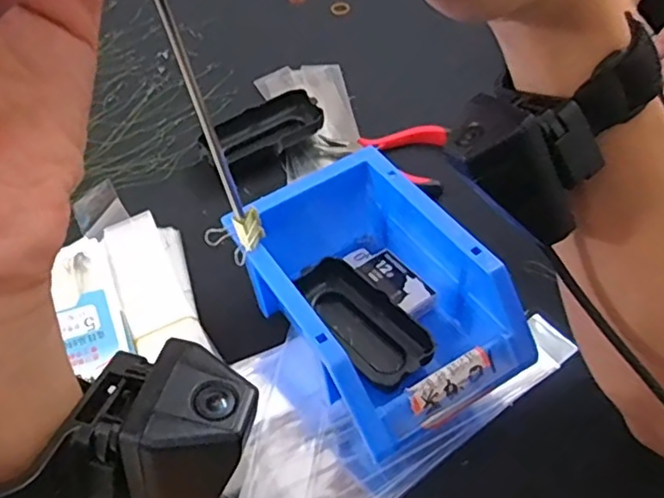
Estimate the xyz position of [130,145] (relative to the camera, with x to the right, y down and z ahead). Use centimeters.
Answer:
(-19.4, -9.8, 58.4)

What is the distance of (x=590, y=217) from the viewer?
0.933ft

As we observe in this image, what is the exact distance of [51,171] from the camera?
12.4 centimetres

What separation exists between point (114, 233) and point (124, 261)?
28mm

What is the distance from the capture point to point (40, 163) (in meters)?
0.122

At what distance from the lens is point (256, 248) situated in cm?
38.9

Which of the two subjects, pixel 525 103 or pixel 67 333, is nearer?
pixel 525 103

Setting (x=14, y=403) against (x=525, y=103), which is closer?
(x=14, y=403)

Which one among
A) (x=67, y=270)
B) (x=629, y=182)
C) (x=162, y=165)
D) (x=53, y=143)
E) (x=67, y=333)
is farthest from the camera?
(x=162, y=165)

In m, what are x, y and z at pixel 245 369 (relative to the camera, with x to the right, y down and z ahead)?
(-0.063, 0.087, 0.429)

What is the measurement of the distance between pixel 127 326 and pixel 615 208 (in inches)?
12.89

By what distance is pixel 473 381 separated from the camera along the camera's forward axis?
1.195ft

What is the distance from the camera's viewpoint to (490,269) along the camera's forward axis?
36.9cm

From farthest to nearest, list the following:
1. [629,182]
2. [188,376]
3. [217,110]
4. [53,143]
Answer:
[217,110], [629,182], [188,376], [53,143]

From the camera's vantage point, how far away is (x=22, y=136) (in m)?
0.122

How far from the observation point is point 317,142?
568 mm

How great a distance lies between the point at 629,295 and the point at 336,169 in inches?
8.62

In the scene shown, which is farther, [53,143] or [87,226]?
[87,226]

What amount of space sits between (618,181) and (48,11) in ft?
0.766

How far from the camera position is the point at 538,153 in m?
0.240

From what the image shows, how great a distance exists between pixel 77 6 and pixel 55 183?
4.3 cm

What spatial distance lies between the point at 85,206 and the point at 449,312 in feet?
1.035

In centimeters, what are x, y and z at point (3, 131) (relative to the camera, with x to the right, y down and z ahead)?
(-6.5, -2.3, 12.0)
